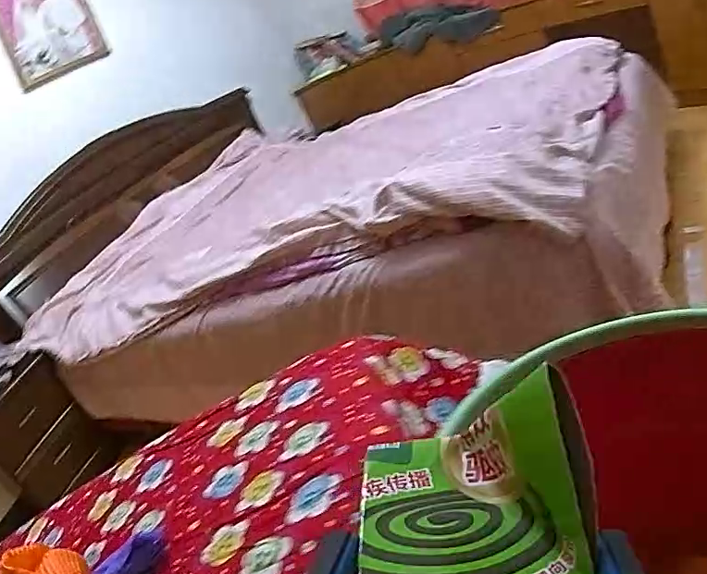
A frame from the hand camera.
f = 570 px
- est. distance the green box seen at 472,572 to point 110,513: 1.6 feet
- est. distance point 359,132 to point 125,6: 5.7 feet
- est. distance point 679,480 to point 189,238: 6.2 feet
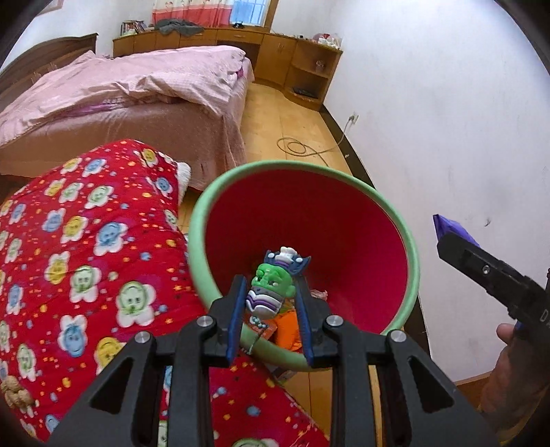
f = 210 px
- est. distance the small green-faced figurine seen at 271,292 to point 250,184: 0.5 feet
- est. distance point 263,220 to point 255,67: 9.5 feet
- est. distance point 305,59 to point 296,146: 4.7 feet
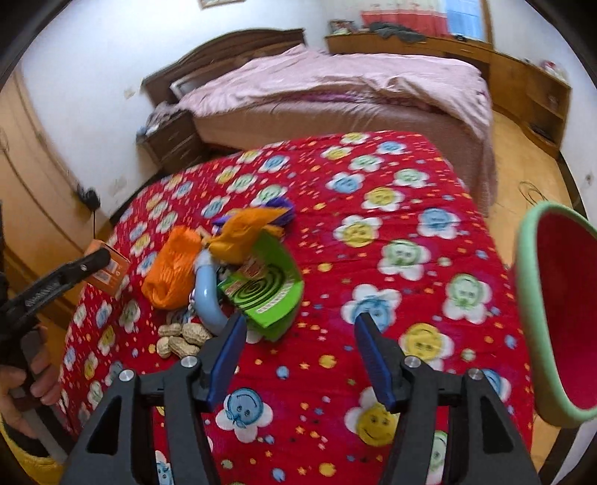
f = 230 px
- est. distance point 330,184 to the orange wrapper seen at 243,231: 0.4 feet
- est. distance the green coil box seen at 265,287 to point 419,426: 0.5 feet
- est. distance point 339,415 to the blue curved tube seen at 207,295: 0.4 feet
